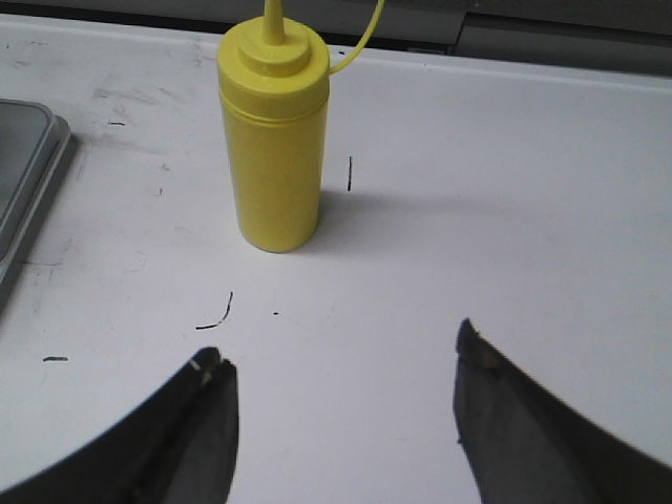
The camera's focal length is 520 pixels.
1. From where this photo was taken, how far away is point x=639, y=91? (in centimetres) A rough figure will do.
Approximately 53 centimetres.
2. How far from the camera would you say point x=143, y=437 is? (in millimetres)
Approximately 77 millimetres.
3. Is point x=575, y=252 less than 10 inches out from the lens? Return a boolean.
False
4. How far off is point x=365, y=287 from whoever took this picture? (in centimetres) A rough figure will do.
Approximately 39 centimetres.
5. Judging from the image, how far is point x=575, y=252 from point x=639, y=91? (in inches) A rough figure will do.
Approximately 9 inches.
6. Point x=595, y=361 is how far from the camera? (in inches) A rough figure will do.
Approximately 15 inches.
